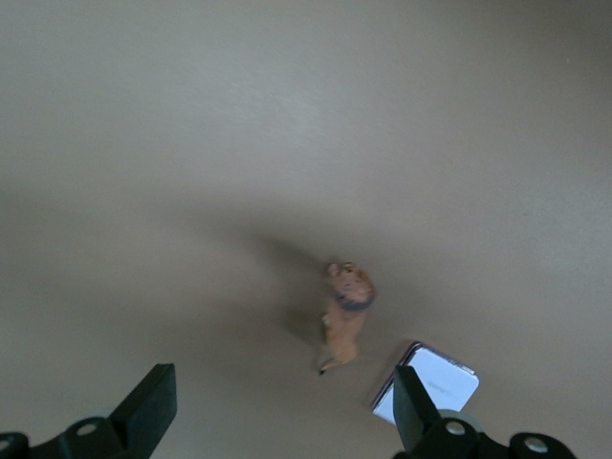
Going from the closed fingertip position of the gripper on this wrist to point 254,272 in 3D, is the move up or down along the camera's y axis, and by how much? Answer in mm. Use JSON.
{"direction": "up", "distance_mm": 26}

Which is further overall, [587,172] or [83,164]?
[587,172]

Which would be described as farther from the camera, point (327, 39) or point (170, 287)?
point (170, 287)

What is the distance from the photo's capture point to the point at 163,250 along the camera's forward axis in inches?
13.50

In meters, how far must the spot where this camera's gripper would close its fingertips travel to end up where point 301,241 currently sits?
0.191

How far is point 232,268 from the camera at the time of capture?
349 mm

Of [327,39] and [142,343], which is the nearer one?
[327,39]

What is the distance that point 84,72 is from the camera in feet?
1.019

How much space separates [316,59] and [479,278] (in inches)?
10.07

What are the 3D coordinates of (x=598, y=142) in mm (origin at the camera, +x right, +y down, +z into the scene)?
(269, -84, 341)

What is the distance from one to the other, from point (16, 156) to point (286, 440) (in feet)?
1.224

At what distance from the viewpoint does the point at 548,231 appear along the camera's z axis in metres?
0.356

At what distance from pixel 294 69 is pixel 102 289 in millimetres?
267

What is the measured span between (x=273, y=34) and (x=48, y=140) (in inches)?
8.49

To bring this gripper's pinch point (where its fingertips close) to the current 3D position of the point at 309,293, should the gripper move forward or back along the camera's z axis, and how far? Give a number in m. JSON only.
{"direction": "forward", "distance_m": 0.193}

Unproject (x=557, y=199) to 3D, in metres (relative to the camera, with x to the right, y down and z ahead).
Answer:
(0.236, -0.033, 0.350)

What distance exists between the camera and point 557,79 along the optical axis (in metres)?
0.329

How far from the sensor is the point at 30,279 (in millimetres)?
342

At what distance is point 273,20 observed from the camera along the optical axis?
31.0 centimetres

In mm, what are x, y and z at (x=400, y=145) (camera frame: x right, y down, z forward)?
(82, -79, 335)

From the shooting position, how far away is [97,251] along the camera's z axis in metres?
0.340

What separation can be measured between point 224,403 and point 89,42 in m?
0.353

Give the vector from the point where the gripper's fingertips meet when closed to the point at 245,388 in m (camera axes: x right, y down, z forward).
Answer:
(-0.054, 0.095, 0.209)

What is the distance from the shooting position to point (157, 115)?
320mm

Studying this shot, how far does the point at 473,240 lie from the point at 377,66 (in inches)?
7.27
